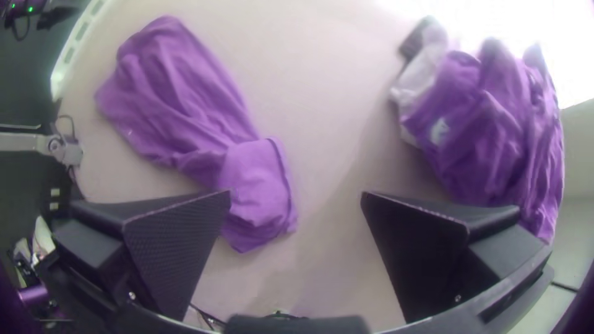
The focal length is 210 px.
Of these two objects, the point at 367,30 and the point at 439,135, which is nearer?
the point at 439,135

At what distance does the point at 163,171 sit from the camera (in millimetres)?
324

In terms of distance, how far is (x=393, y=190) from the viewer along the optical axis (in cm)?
30.7

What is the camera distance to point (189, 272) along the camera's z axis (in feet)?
0.209

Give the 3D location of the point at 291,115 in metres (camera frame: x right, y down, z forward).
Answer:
(-0.009, -0.040, 0.327)

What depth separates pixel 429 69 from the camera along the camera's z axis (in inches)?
10.73

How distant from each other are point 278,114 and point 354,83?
0.133m

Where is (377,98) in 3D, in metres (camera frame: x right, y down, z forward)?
(0.129, -0.071, 0.325)

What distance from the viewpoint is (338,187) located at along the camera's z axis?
31.1 centimetres

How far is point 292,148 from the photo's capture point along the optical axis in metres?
0.321

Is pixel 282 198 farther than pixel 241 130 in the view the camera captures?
No

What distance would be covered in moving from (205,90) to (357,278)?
0.398 metres

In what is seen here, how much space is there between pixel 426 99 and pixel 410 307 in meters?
0.219

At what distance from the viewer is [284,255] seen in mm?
300

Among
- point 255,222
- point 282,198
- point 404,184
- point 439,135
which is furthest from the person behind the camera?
point 404,184

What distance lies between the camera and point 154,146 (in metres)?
0.312

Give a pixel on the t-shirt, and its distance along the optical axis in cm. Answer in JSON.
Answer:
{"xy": [180, 104], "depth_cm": 30.4}

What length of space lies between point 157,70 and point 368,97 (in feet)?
1.253
